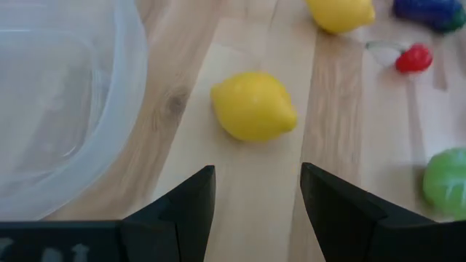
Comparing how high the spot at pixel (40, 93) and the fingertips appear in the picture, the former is higher.
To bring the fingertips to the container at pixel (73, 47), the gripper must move 5 inches to the left, 2 inches up and 3 inches forward.
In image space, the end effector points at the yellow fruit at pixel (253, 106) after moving up.
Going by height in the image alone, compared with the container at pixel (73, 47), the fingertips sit lower.
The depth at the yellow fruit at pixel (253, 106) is 5 inches.
